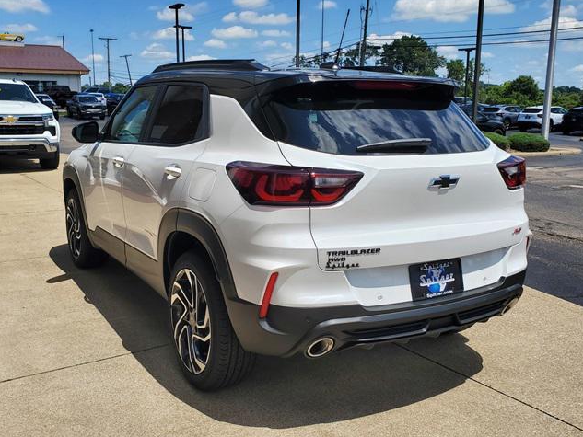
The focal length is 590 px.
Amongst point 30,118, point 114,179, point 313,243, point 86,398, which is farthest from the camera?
point 30,118

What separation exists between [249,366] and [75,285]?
267 cm

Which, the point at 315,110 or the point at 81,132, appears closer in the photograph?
the point at 315,110

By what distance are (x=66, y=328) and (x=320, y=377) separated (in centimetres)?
195

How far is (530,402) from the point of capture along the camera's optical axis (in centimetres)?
330

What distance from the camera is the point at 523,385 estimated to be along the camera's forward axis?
3492 mm

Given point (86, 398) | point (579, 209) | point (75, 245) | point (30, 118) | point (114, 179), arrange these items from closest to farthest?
1. point (86, 398)
2. point (114, 179)
3. point (75, 245)
4. point (579, 209)
5. point (30, 118)

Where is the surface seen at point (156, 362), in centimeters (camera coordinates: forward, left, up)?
(378, 86, -91)

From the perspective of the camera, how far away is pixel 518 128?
40.4 meters

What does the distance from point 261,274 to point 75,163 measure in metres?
3.35

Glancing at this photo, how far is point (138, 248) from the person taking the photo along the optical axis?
4.09 m

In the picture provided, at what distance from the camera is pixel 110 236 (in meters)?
4.63

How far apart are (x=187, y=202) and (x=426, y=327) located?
4.70 ft

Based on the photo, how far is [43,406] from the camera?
3.23 meters

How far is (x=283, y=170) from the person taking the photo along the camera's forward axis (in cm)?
276

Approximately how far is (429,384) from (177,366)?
154 cm

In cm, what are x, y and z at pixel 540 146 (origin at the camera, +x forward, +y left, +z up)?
(2118, -887, 256)

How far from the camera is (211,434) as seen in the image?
2967mm

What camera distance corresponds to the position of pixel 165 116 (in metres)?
3.96

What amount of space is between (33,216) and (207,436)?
630 centimetres

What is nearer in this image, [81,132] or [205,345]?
[205,345]

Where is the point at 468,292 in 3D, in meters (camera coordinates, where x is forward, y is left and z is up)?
(3.12, -0.93, -0.39)

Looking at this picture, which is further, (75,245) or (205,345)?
(75,245)
